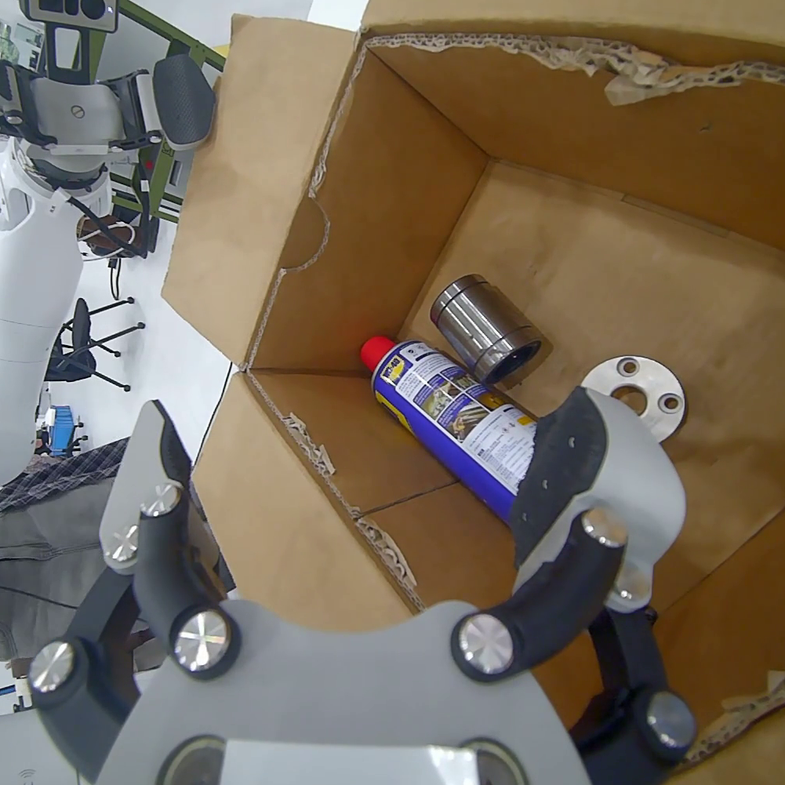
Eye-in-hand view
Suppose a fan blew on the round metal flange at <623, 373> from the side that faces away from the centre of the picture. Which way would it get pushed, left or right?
left
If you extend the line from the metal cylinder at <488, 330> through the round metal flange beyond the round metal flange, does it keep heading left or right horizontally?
right
